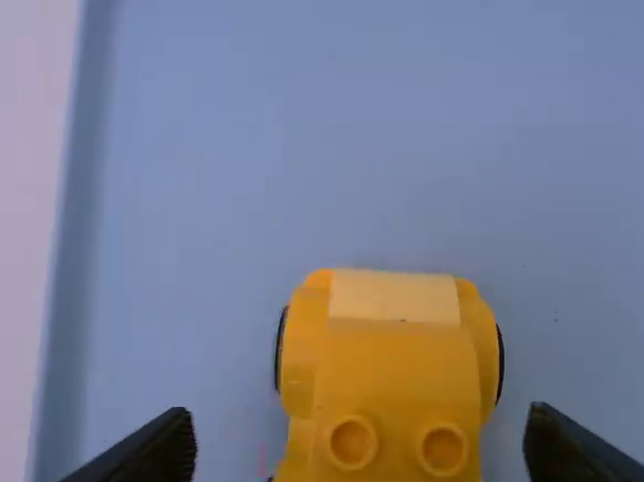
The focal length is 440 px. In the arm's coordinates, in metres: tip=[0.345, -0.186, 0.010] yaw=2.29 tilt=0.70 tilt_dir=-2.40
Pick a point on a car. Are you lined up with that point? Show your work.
Car: at (387, 366)
Where the gripper would land if lowered straight down: (358, 429)
Gap right in the image: about 0.006 m
Gap up in the image: about 0.013 m
Image right, in the arm's axes = (cos(yaw), sin(yaw)) = (cos(2.29), sin(2.29)) = (-0.659, 0.752)
Image up, in the arm's axes = (-sin(yaw), cos(yaw)) = (-0.752, -0.659)
Move = gap right * image right + gap up * image up = 0.006 * (-0.659, 0.752) + 0.013 * (-0.752, -0.659) = (-0.014, -0.004) m
Target = tip + move = (0.345, -0.186) + (-0.014, -0.004) = (0.331, -0.190) m
Distance to move = sqrt((-0.014)^2 + (-0.004)^2) = 0.015 m
Lined up (within 0.02 m)? 0.015 < 0.02, so yes
